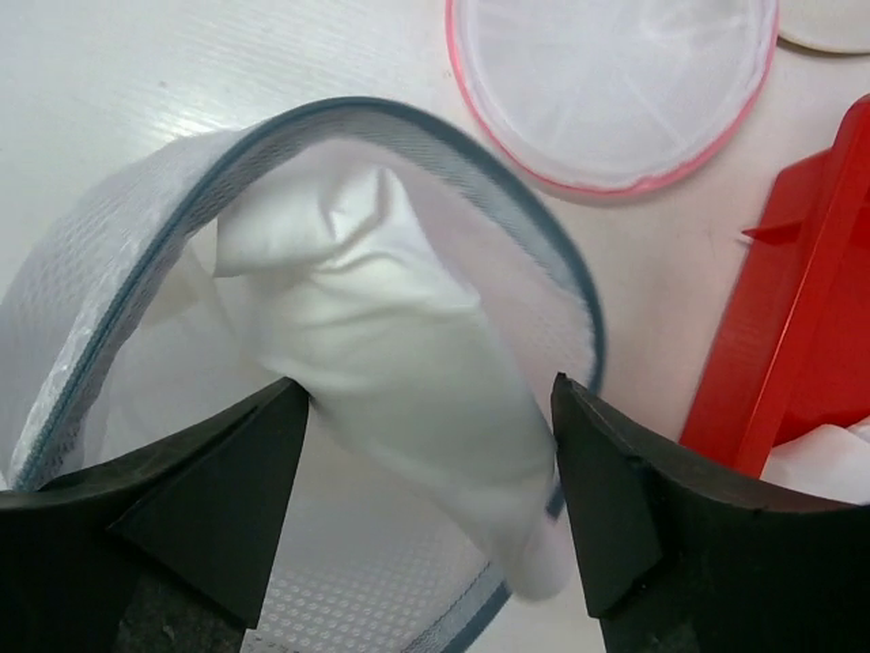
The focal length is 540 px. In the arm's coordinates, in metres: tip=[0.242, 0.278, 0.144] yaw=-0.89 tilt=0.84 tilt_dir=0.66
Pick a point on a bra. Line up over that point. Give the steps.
Bra: at (396, 320)
Spot straight below the gripper: (427, 390)
Offset right in the image ≈ -0.007 m
Offset up in the image ≈ 0.020 m
Image right, in the arm's axes = (cos(yaw), sin(yaw)) = (cos(-0.89), sin(-0.89)) = (0.629, -0.777)
Image up, in the arm's axes = (-sin(yaw), cos(yaw)) = (0.777, 0.629)
Move = offset right * image right + offset up * image up = -0.007 * (0.629, -0.777) + 0.020 * (0.777, 0.629) = (0.011, 0.018) m
Target = tip + move = (0.242, 0.278) + (0.011, 0.018) = (0.253, 0.296) m
Length of the move = sqrt(0.011^2 + 0.018^2) = 0.021 m
Lined up already (within 0.02 m)? 0.021 >= 0.02, so no
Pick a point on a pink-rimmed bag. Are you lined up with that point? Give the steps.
Pink-rimmed bag: at (612, 82)
Spot straight below the gripper: (427, 390)
Offset right in the image ≈ 0.092 m
Offset up in the image ≈ 0.137 m
Image right, in the arm's axes = (cos(yaw), sin(yaw)) = (cos(-0.89), sin(-0.89)) = (0.629, -0.777)
Image up, in the arm's axes = (-sin(yaw), cos(yaw)) = (0.777, 0.629)
Move = offset right * image right + offset up * image up = 0.092 * (0.629, -0.777) + 0.137 * (0.777, 0.629) = (0.164, 0.015) m
Target = tip + move = (0.242, 0.278) + (0.164, 0.015) = (0.406, 0.293) m
Length of the move = sqrt(0.164^2 + 0.015^2) = 0.165 m
Lined up (within 0.02 m)? 0.165 >= 0.02, so no
